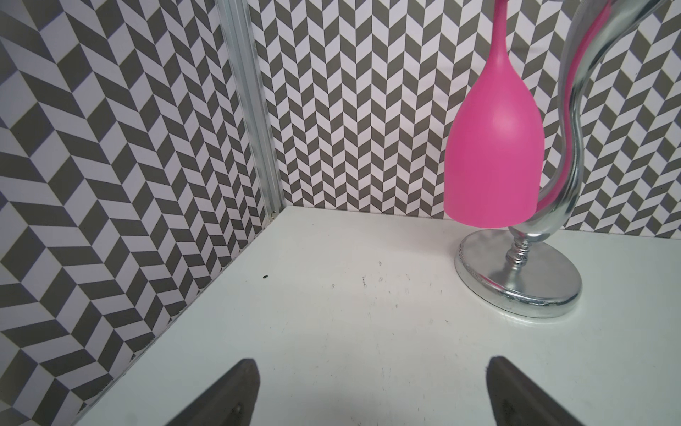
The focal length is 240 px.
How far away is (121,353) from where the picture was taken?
0.27 metres

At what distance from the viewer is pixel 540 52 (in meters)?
0.34

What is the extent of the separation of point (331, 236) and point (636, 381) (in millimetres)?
368

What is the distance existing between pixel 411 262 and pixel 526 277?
138 mm

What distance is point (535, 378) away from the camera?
21.7 centimetres

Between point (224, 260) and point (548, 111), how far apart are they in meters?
0.57

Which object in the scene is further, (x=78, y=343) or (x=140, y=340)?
(x=140, y=340)

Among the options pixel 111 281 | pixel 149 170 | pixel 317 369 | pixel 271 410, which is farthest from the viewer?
pixel 149 170

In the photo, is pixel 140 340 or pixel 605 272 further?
pixel 605 272

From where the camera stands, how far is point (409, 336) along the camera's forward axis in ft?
0.83

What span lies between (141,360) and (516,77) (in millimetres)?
406

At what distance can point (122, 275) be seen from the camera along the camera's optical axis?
0.27m

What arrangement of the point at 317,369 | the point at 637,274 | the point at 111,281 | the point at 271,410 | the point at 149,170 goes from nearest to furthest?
the point at 271,410 < the point at 317,369 < the point at 111,281 < the point at 149,170 < the point at 637,274

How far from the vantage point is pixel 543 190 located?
0.864 feet

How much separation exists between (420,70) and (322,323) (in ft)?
1.21

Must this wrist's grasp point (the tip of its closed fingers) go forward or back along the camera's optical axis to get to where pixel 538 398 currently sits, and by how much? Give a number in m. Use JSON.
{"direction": "back", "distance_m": 0.028}

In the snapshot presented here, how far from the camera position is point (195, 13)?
0.32 m

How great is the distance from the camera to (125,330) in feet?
0.89

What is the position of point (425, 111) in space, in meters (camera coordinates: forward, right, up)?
(0.394, 0.116, 0.173)

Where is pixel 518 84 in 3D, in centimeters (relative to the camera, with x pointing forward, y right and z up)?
(17.7, 12.0, 9.7)

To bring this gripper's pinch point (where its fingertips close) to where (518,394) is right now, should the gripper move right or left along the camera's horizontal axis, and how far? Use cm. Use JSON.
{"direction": "right", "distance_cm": 4.8}

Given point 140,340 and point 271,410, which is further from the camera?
point 140,340

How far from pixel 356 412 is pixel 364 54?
0.43 meters

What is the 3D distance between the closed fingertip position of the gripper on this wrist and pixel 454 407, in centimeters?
16.1

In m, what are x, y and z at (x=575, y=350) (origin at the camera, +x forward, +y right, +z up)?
(0.238, 0.220, -0.119)

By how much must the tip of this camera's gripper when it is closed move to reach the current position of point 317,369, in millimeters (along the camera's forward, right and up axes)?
(130, -36, -78)

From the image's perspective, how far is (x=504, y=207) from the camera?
200 mm
